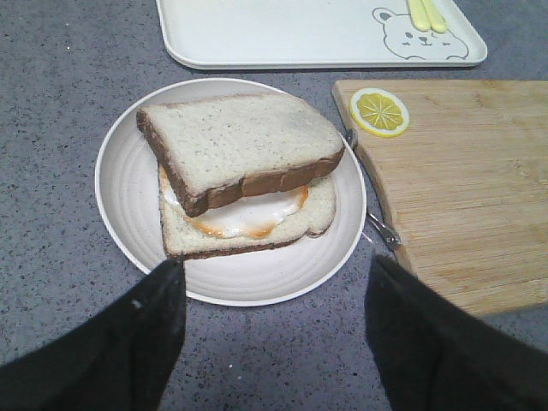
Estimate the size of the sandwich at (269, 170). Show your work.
Actual size ≈ 12.9 cm
Opposite edges: (159, 183), (338, 162)
Size in pixels = √((338 - 159)² + (183 - 162)²) = 180 px
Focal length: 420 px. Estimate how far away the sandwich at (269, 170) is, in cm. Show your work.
Distance = focal length × actual size / size in pixels = 420 × 12.9 / 180 = 30.1 cm
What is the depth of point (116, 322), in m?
0.080
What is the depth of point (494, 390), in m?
0.064
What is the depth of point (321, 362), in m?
0.273
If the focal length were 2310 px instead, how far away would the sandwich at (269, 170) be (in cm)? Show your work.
Distance = focal length × actual size / size in pixels = 2310 × 12.9 / 180 = 165.6 cm
